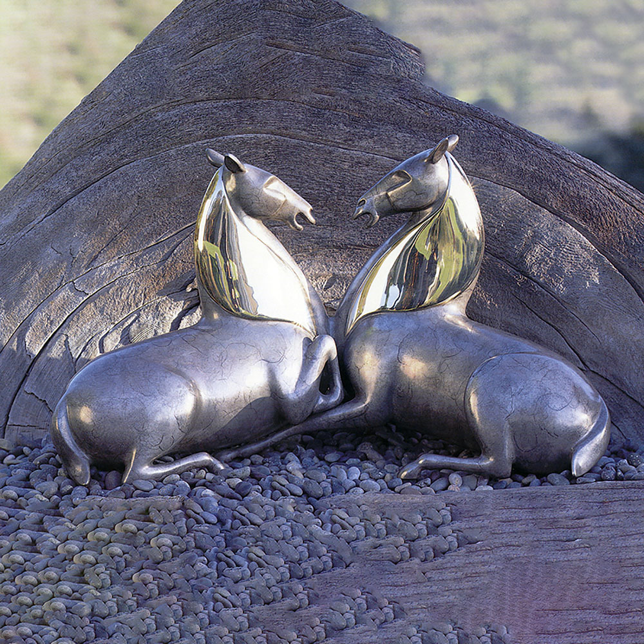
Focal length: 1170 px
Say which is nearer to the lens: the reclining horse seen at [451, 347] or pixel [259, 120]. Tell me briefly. The reclining horse seen at [451, 347] is the nearer one.
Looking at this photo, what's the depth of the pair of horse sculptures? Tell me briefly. Depth: 0.918 m.
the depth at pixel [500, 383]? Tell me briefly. 0.864 m or so.
